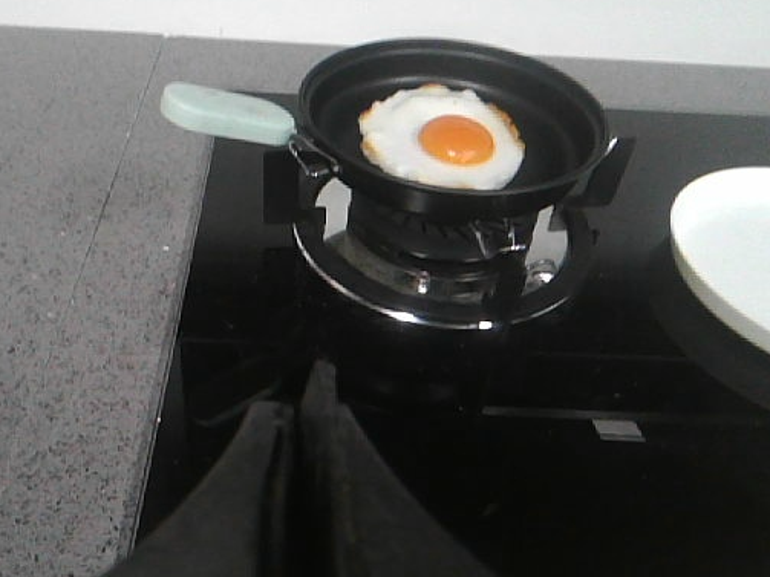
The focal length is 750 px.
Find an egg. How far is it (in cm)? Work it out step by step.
Position in the image: (433, 135)
Opposite edges: (361, 126), (523, 145)
Apparent size = sqrt((523 - 361)^2 + (145 - 126)^2) = 163 px
Physical size: about 8.9 cm
Depth = focal length * physical size / apparent size = 750 * 8.9 / 163 = 41.0 cm
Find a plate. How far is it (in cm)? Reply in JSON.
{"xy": [732, 219], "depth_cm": 47.6}
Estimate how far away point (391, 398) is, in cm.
36.7
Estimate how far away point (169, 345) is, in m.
0.391
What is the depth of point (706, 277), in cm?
40.5
